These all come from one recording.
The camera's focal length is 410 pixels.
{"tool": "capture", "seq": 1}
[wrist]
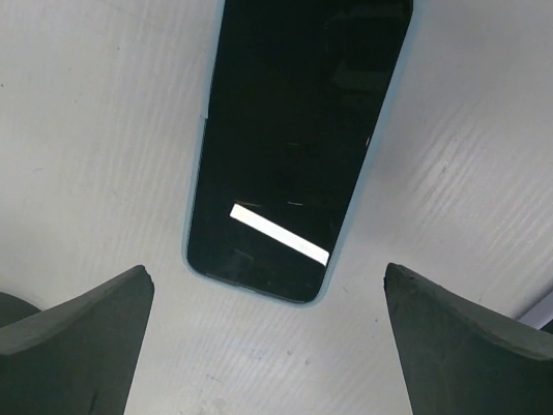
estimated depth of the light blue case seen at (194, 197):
7.7 in
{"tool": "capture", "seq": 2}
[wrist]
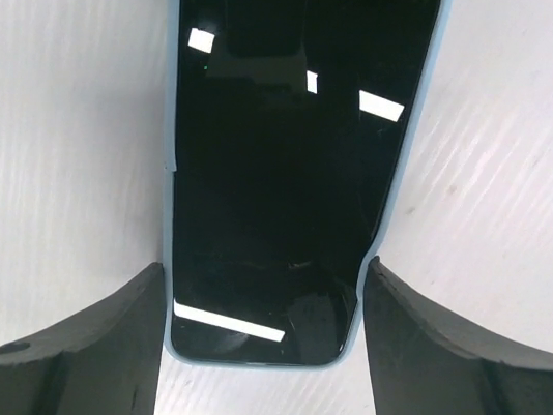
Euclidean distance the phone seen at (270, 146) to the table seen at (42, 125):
2.8 in
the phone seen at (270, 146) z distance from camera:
4.9 in
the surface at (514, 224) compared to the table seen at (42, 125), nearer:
the table seen at (42, 125)
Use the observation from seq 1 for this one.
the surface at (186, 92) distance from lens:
7.2 in
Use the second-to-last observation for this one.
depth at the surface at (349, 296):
8.3 in
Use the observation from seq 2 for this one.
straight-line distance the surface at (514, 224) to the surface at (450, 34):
3.0 in
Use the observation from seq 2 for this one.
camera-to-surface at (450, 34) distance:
4.9 in
